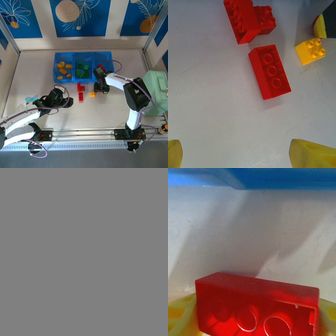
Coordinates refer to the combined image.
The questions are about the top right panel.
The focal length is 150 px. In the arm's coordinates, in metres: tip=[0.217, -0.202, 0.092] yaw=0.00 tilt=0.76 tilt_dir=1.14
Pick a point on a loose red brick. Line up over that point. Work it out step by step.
Loose red brick: pixel (269, 71)
Spot straight below the gripper: (209, 138)
Gap right in the picture ≈ 0.067 m
Gap up in the picture ≈ 0.077 m
Picture right, in the arm's axes = (cos(yaw), sin(yaw)) = (cos(0.00), sin(0.00)) = (1.000, 0.000)
Picture up, in the arm's axes = (-sin(yaw), cos(yaw)) = (0.000, 1.000)
Move = gap right * picture right + gap up * picture up = 0.067 * (1.000, 0.000) + 0.077 * (0.000, 1.000) = (0.067, 0.077) m
Target = tip + move = (0.217, -0.202) + (0.067, 0.077) = (0.284, -0.125) m
Length of the move = sqrt(0.067^2 + 0.077^2) = 0.102 m
Already lined up (within 0.02 m)? 0.102 >= 0.02, so no
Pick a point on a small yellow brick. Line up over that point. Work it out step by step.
Small yellow brick: pixel (310, 50)
Spot straight below the gripper: (209, 138)
Gap right in the picture ≈ 0.138 m
Gap up in the picture ≈ 0.117 m
Picture right, in the arm's axes = (cos(yaw), sin(yaw)) = (cos(0.00), sin(0.00)) = (1.000, 0.000)
Picture up, in the arm's axes = (-sin(yaw), cos(yaw)) = (0.000, 1.000)
Move = gap right * picture right + gap up * picture up = 0.138 * (1.000, 0.000) + 0.117 * (0.000, 1.000) = (0.138, 0.117) m
Target = tip + move = (0.217, -0.202) + (0.138, 0.117) = (0.355, -0.085) m
Length of the move = sqrt(0.138^2 + 0.117^2) = 0.181 m
Already lined up (within 0.02 m)? 0.181 >= 0.02, so no
